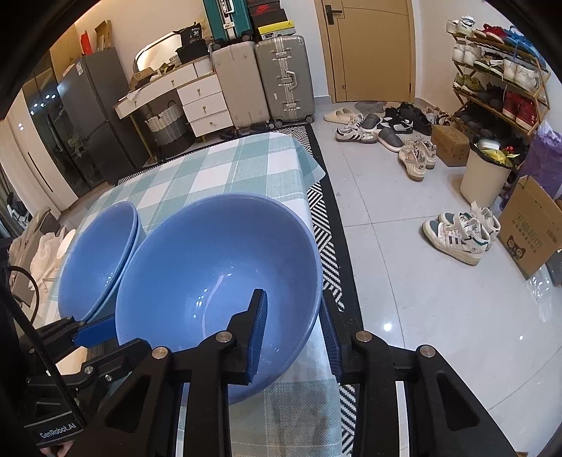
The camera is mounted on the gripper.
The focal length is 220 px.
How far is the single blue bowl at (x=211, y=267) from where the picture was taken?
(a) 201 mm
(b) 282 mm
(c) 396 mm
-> a
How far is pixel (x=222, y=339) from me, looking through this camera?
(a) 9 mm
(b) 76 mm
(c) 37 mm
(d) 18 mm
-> b
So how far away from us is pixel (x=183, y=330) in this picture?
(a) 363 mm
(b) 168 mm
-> b
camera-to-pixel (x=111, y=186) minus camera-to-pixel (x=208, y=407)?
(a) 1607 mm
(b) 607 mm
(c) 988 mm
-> a
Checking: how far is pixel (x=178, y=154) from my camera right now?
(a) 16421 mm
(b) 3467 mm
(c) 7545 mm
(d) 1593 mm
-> d
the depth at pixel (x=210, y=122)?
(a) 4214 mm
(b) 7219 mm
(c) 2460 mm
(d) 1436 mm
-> d
